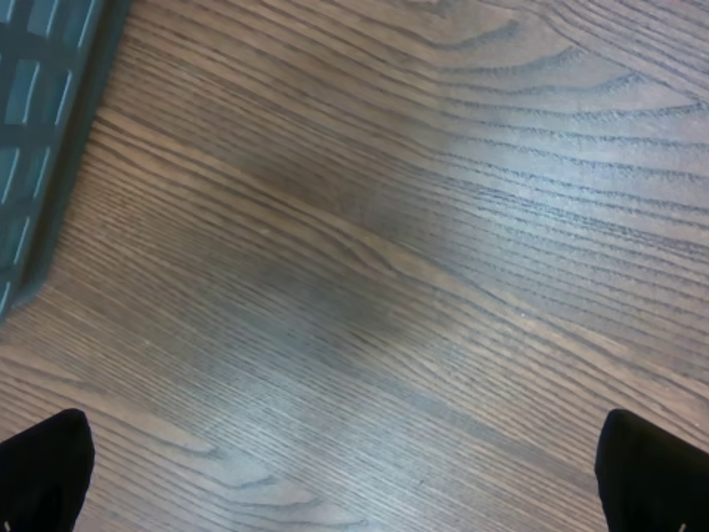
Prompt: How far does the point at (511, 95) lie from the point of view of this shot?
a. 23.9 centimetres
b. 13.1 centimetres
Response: a

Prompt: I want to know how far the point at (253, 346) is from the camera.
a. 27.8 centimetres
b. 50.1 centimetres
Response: a

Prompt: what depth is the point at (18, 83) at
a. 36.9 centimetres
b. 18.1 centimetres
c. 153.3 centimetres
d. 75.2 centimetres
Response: b

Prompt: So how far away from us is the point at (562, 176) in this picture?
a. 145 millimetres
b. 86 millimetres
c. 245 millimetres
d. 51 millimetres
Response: c

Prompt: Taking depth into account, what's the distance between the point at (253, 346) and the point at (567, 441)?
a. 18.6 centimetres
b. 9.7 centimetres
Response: a

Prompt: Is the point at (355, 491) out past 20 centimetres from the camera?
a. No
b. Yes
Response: b

